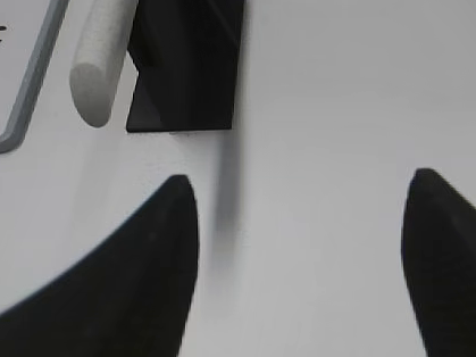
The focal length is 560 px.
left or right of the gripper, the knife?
left
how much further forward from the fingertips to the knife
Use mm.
156
